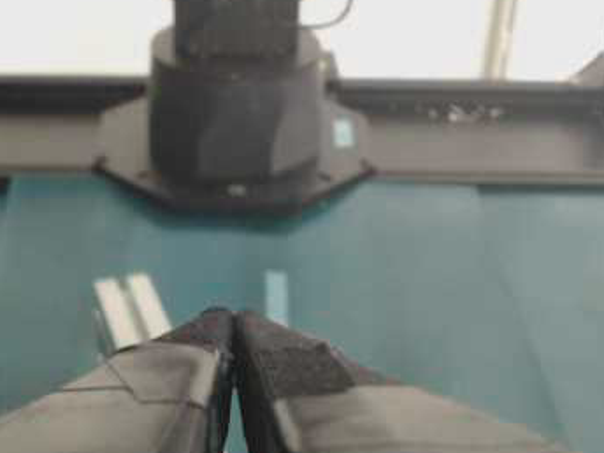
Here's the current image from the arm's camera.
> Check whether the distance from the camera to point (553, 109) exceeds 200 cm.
No
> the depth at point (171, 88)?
Roughly 84.1 cm
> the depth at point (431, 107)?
Roughly 106.8 cm
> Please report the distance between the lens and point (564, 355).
Roughly 74.6 cm
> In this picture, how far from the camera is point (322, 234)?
Roughly 83.7 cm
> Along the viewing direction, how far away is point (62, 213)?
Roughly 84.5 cm
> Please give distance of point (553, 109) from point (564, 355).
Roughly 39.7 cm
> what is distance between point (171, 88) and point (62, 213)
Roughly 12.6 cm
